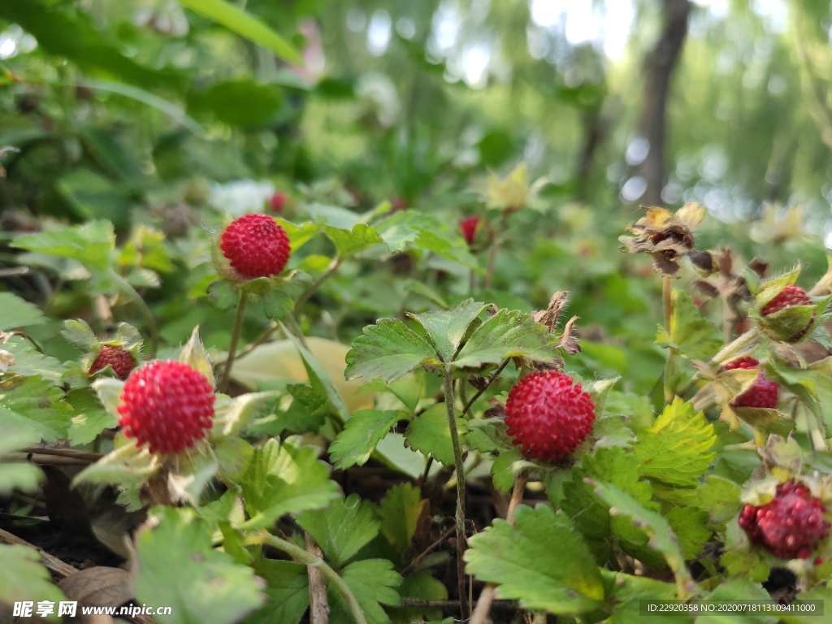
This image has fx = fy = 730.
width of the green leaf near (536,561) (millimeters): 12
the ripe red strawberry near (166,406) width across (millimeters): 12
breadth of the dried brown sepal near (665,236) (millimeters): 14
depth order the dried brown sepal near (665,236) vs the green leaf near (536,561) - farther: dried brown sepal
